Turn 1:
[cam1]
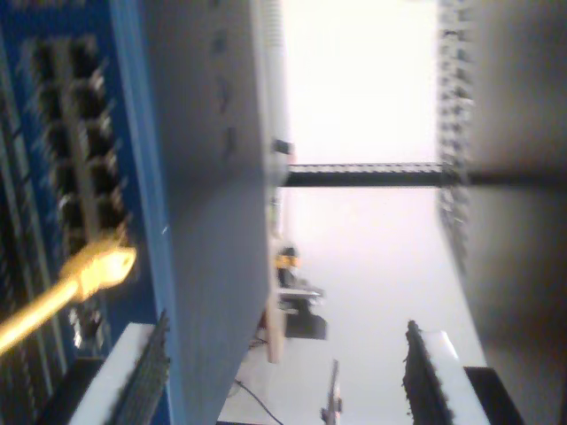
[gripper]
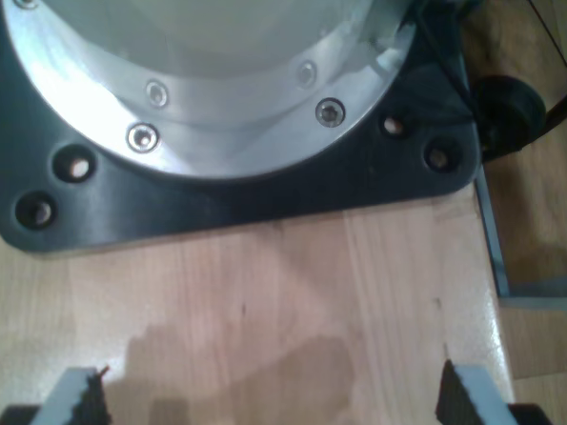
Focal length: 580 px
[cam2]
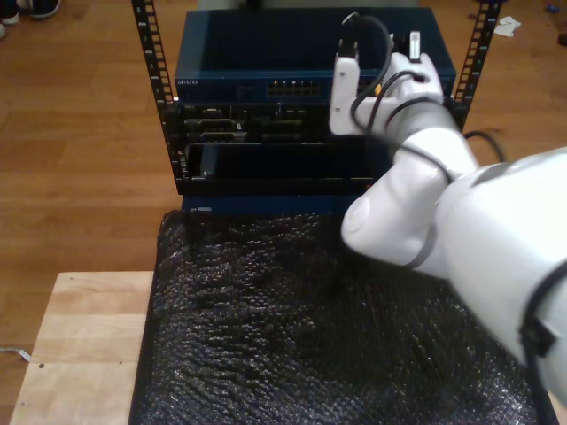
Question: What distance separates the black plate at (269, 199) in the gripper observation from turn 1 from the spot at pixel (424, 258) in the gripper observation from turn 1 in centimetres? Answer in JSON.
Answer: {"estimate_cm": 5.2}

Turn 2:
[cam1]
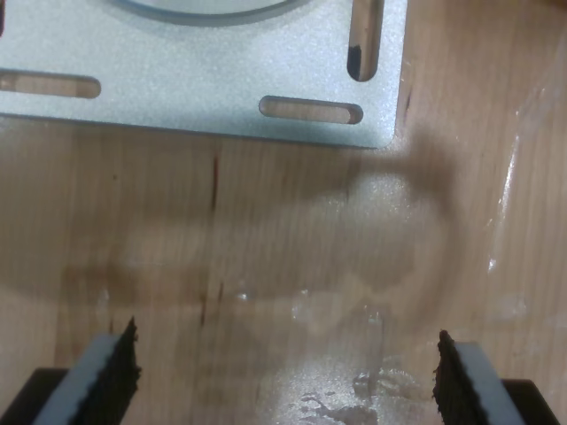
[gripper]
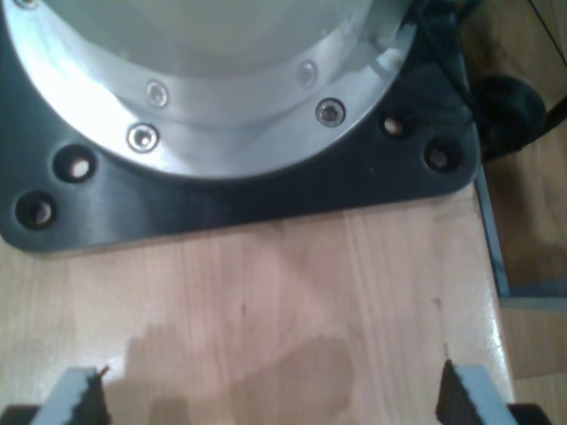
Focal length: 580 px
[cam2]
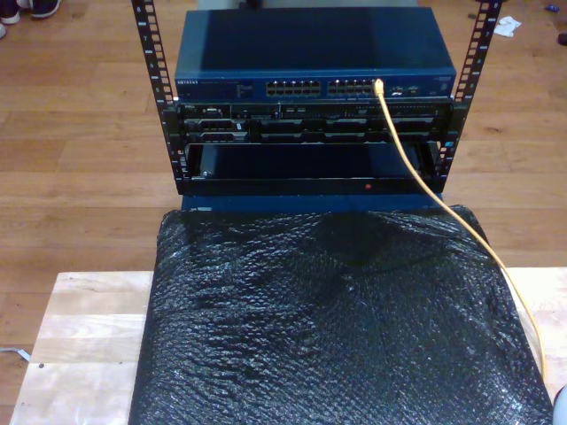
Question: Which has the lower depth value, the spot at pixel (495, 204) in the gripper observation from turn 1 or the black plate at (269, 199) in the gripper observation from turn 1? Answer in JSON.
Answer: {"estimate": "black plate at (269, 199) in the gripper observation from turn 1"}

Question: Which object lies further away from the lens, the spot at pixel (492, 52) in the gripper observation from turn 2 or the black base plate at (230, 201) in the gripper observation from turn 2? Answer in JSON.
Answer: {"estimate": "spot at pixel (492, 52) in the gripper observation from turn 2"}

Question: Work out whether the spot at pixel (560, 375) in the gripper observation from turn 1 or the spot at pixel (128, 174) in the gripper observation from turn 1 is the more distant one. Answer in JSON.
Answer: {"estimate": "spot at pixel (560, 375) in the gripper observation from turn 1"}

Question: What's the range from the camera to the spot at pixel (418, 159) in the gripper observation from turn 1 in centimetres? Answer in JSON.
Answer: {"estimate_cm": 17.7}

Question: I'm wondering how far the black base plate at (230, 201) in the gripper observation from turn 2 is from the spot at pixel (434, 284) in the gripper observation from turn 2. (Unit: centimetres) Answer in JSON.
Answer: {"estimate_cm": 6.7}

